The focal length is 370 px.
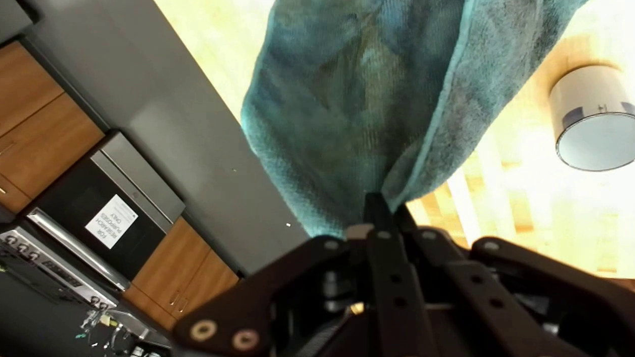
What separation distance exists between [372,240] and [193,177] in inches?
103.43

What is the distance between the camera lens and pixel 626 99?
33.9 centimetres

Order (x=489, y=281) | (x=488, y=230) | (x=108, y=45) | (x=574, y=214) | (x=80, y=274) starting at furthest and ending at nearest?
1. (x=80, y=274)
2. (x=108, y=45)
3. (x=488, y=230)
4. (x=574, y=214)
5. (x=489, y=281)

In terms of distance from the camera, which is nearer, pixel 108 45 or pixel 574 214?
pixel 574 214

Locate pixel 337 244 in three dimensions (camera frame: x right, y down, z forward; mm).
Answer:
(7, 21, 119)

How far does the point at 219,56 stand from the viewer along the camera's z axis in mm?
541

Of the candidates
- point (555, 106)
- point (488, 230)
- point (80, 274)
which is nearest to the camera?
point (555, 106)

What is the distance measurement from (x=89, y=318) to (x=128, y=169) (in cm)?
105.5

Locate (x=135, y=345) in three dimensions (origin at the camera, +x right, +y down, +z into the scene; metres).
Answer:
(-1.312, 1.201, 2.661)

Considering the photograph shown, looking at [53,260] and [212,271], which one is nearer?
[53,260]

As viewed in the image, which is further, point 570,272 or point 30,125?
point 30,125

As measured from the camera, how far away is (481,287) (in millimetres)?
92

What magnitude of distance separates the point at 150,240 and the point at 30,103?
1062 mm

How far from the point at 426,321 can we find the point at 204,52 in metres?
0.548

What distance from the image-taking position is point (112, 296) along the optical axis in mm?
2266

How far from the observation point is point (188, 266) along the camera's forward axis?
283.5 centimetres

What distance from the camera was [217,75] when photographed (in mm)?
568

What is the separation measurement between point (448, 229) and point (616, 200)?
23.7 cm

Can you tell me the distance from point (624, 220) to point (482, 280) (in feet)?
1.924

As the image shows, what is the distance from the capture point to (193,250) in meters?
2.901

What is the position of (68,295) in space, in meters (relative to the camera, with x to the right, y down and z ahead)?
(-1.542, 0.728, 2.292)

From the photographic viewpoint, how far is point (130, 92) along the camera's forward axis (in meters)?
2.184

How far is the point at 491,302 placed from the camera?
0.286 ft
